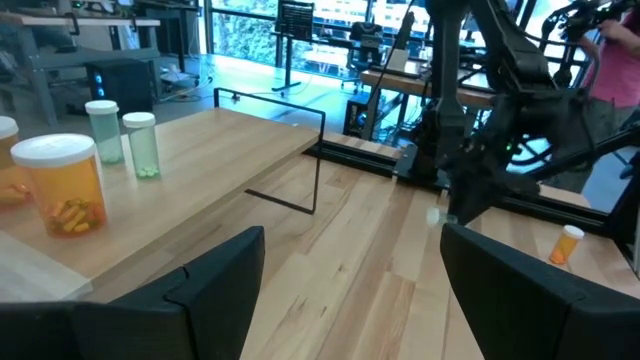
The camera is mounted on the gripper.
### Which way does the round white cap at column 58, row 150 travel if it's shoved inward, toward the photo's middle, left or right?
Right

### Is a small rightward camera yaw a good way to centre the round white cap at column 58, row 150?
No

